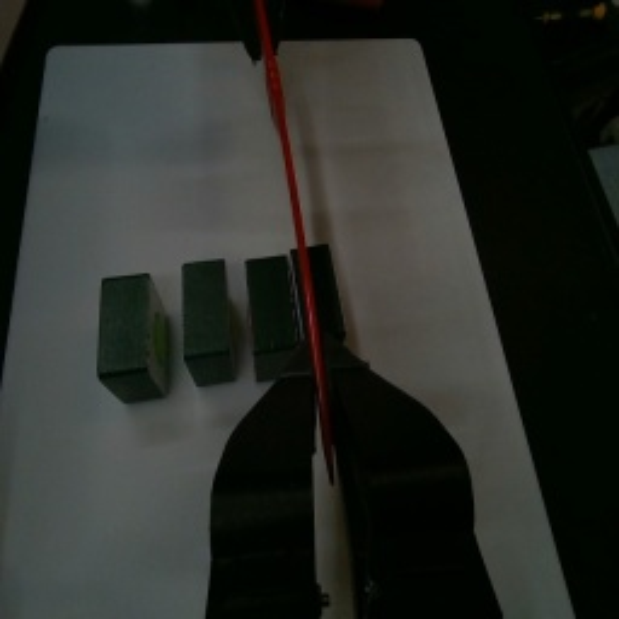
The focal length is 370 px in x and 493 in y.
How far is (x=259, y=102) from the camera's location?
248 millimetres

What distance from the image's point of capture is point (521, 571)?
0.17 m

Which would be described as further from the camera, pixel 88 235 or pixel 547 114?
pixel 547 114

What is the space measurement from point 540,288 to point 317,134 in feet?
0.51

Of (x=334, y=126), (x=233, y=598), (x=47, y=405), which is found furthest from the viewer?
(x=334, y=126)

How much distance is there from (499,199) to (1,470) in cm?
29.7

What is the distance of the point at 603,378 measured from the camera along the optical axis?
0.21 meters

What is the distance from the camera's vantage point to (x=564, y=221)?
24.1 cm

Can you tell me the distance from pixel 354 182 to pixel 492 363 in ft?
0.38

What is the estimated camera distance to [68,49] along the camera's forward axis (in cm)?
24.8

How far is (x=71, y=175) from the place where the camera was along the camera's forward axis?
0.22 m

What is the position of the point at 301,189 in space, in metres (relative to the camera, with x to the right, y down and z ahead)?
(-0.006, -0.058, 0.230)

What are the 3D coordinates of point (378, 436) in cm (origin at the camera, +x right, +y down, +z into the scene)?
(1.5, 2.0, 8.2)

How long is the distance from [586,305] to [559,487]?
0.09 metres

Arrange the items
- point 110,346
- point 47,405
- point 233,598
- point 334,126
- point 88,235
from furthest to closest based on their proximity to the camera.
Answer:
point 334,126 > point 88,235 > point 47,405 > point 110,346 > point 233,598

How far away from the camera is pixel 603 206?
0.809 ft

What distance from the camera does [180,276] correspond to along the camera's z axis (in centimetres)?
20.7

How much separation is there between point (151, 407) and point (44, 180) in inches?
5.00

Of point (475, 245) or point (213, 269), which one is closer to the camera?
point (213, 269)

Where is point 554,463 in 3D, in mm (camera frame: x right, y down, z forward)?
(129, 59, 194)

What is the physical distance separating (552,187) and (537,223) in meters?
0.03

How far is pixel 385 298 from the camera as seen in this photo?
0.696ft
